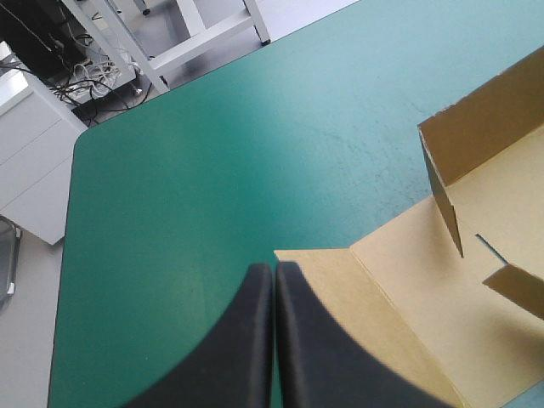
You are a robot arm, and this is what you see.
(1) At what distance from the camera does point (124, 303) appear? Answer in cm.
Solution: 43
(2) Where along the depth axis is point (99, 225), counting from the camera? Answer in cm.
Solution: 50
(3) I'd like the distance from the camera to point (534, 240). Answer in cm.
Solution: 33
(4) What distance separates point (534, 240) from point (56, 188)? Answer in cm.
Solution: 121
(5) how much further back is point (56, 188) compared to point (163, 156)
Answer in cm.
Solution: 69
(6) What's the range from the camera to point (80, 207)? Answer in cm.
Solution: 53
